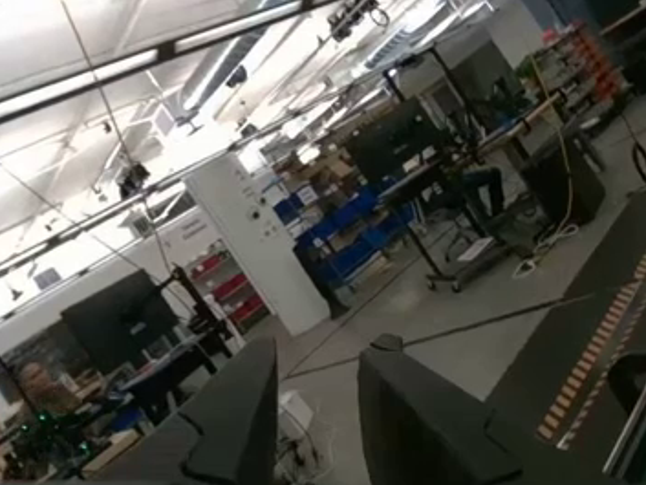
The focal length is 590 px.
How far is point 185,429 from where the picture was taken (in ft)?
0.222

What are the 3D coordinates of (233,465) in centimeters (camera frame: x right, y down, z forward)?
(-1.0, 2.4, 6.2)

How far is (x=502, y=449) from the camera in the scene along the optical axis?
0.066 m

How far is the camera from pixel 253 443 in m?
0.073

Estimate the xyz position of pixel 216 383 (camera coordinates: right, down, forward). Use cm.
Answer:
(-1.5, 2.0, 8.2)

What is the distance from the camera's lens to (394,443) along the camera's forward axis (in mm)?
87

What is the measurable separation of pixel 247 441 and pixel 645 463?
58.3 centimetres

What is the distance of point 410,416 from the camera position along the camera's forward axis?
0.080 metres

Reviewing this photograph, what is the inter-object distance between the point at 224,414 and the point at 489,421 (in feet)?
0.106

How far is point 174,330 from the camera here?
9.033 ft

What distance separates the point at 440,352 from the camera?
8.394 feet

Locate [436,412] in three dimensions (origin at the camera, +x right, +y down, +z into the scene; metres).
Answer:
(0.014, 0.022, 0.076)

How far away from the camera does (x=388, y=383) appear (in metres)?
0.088

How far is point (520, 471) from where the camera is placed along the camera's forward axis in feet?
0.202
